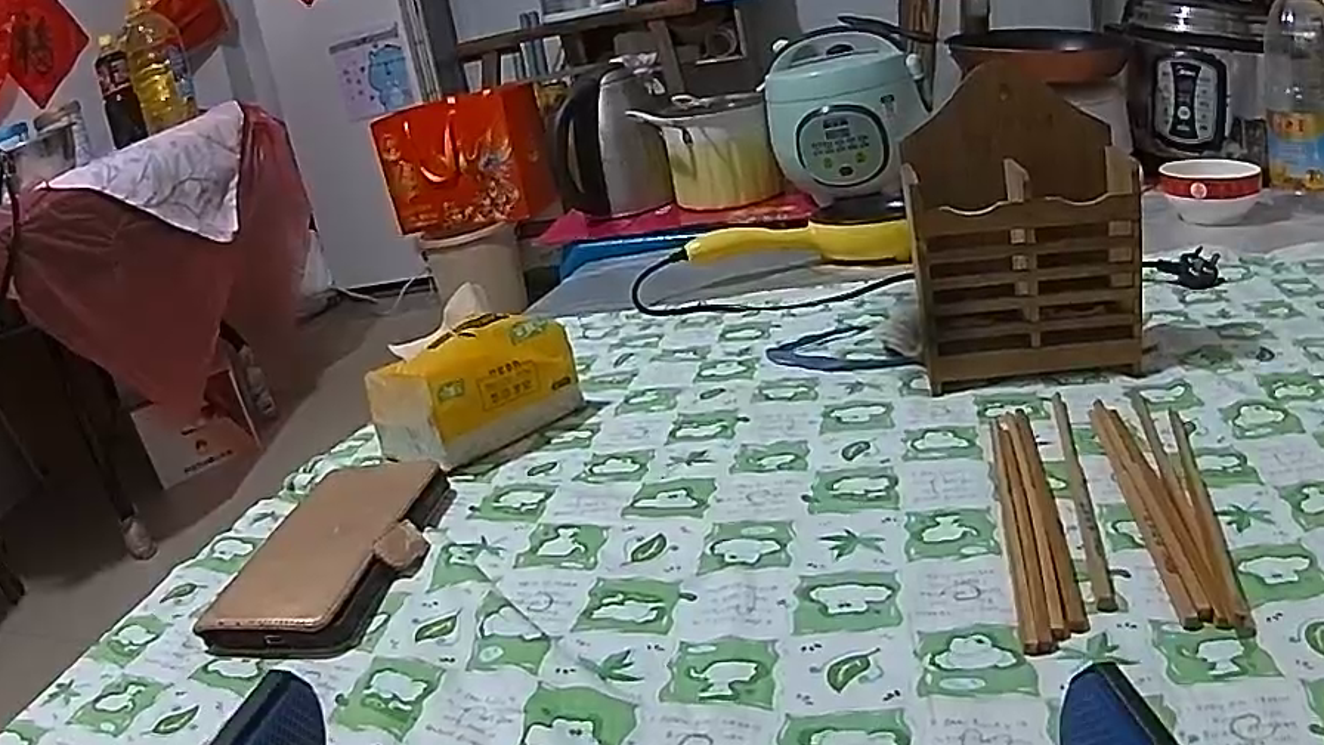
Q: Would shoving the slatted brown wooden utensil holder at (1026, 204) leftward bring it closer to the middle of the picture?
A: yes
Q: If one arm comes in from the left edge of the photo and another from the right, which arm is nearer to the tan case at (311, 586), right or left?
A: left
